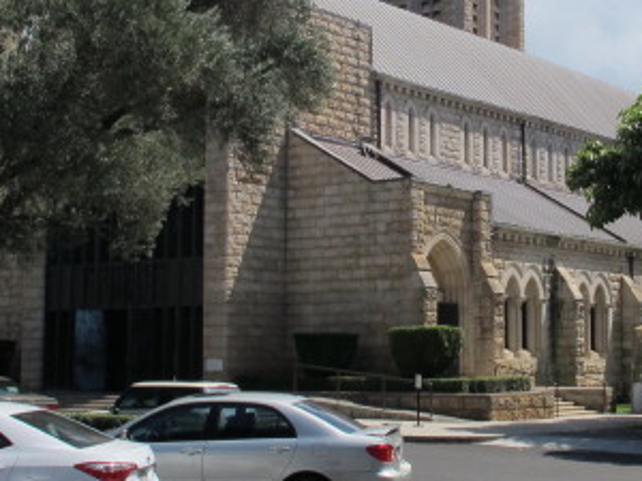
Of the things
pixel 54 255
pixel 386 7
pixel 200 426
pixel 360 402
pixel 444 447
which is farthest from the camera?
pixel 386 7

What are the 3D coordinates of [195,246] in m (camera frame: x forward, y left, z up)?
(33.97, 3.39, -0.17)

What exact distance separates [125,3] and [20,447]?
22.2 feet

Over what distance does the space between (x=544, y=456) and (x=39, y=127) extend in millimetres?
10448

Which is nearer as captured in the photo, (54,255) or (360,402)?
(360,402)

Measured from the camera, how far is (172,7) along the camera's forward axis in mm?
15166

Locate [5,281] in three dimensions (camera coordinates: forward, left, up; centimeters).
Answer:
(3980, 988, -127)

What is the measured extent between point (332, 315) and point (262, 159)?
1604 centimetres

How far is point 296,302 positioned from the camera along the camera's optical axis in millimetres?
34087

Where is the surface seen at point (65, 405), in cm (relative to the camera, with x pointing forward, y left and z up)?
(3232, 652, -422)

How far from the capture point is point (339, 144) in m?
36.2

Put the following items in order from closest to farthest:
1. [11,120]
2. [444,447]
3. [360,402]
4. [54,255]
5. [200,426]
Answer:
[200,426] < [11,120] < [444,447] < [360,402] < [54,255]

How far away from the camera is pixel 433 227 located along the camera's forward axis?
32457mm

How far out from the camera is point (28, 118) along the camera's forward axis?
49.4 feet

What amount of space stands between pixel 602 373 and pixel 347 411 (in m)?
12.5

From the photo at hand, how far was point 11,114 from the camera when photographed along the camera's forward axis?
1507cm

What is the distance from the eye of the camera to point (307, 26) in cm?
1926

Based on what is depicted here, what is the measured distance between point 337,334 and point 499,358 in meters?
4.68

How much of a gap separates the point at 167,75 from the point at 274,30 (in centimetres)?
372

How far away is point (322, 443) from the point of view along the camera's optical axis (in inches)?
473

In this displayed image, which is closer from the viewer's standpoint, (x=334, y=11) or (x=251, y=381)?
(x=251, y=381)

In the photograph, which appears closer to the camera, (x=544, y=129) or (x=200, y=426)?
(x=200, y=426)

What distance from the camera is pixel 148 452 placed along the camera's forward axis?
34.1 ft
